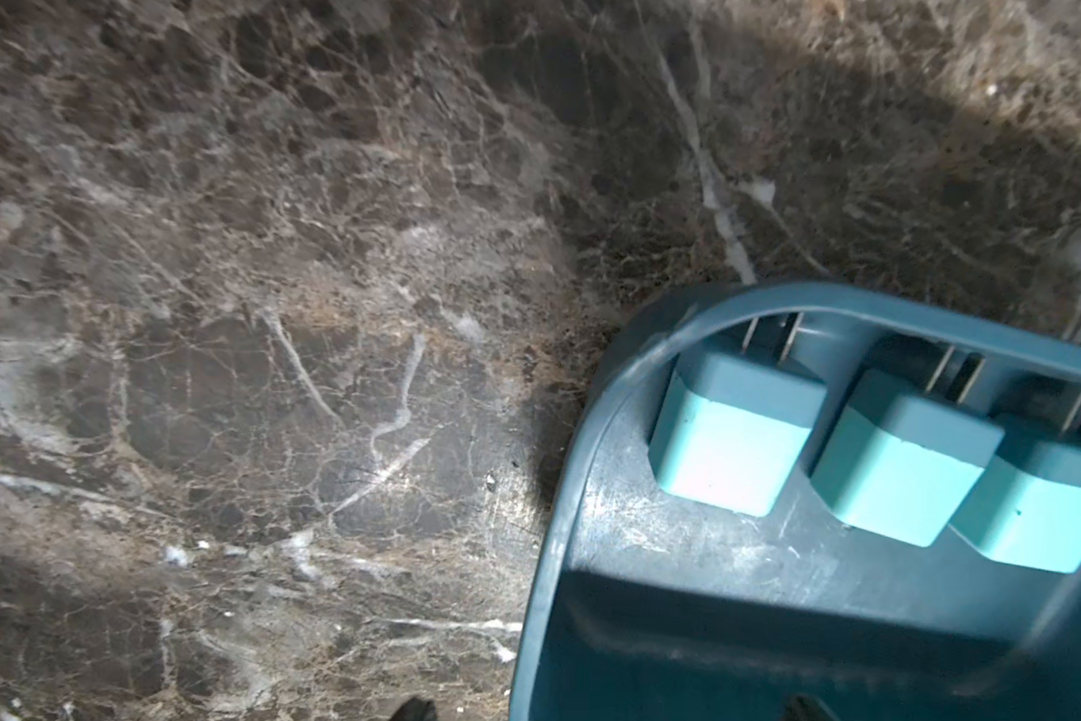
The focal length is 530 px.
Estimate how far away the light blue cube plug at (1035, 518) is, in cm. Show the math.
Physical span ≈ 4.2 cm
Edge pixels: (1015, 564), (1073, 437)
Span in pixels = √((1073 − 1015)² + (564 − 437)²) = 140 px
Distance = focal length × physical span / span in pixels = 530 × 4.2 / 140 = 15.9 cm
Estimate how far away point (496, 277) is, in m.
0.16
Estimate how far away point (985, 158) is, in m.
0.16
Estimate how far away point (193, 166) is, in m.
0.15
